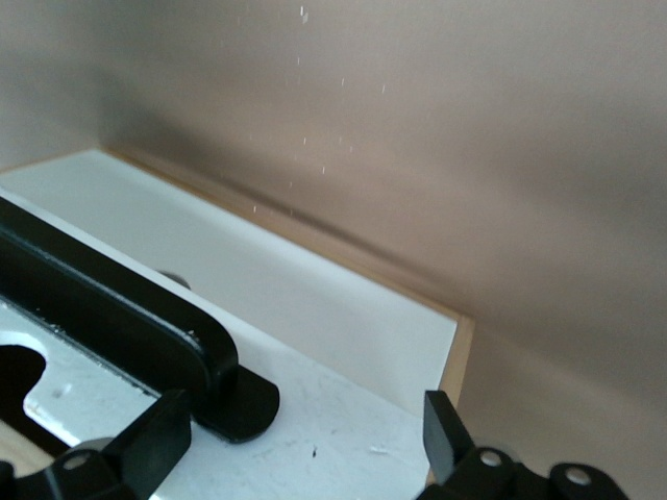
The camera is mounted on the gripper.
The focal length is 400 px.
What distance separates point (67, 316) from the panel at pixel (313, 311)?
Somewhere around 12.1 centimeters.
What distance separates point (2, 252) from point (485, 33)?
Somewhere around 24.3 centimeters.
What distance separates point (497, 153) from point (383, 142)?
Somewhere around 6.5 centimeters.
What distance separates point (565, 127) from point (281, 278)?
Somewhere around 17.6 centimeters.
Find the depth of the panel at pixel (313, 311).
Roughly 23.7 centimeters.
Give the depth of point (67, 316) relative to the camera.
Close to 16.9 centimeters.
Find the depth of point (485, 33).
Around 19.5 centimeters.
